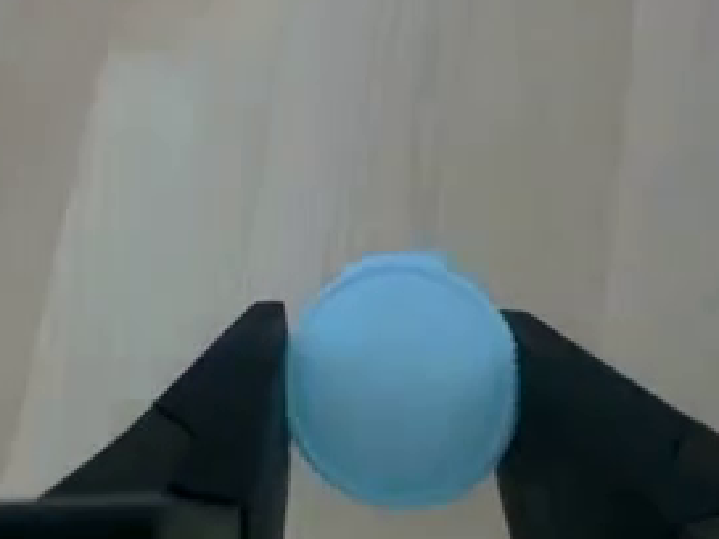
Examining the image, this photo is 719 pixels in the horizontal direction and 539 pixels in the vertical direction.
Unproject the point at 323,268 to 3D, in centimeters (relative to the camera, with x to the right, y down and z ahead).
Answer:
(-0.9, -0.1, 21.8)

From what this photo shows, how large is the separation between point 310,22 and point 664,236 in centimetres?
10.9

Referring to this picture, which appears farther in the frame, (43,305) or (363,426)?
(43,305)

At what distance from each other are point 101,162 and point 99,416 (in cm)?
6.5

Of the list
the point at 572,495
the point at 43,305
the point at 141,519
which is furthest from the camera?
the point at 43,305

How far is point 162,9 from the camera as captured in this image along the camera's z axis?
22.6cm

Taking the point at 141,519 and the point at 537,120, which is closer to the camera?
the point at 141,519

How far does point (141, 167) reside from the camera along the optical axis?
0.22m

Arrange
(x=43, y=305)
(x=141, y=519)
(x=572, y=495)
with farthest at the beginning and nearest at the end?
(x=43, y=305) → (x=572, y=495) → (x=141, y=519)

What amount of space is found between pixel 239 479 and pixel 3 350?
0.17m

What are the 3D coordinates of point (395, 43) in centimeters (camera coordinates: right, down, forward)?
(0.9, -6.1, 22.7)

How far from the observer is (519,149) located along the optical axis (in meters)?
0.23

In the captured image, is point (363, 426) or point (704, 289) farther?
point (704, 289)

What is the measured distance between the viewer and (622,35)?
23.0 centimetres

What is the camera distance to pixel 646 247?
223 mm

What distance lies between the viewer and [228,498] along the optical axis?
0.206ft

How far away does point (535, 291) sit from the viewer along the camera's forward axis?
0.22 metres

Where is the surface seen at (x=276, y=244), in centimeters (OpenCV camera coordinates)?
(-2.2, -0.7, 21.9)

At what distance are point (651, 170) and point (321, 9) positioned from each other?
0.320 ft

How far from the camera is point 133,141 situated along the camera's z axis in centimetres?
22.1

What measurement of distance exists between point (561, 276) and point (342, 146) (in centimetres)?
6.5

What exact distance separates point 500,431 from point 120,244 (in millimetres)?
145

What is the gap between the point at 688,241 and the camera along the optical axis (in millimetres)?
223
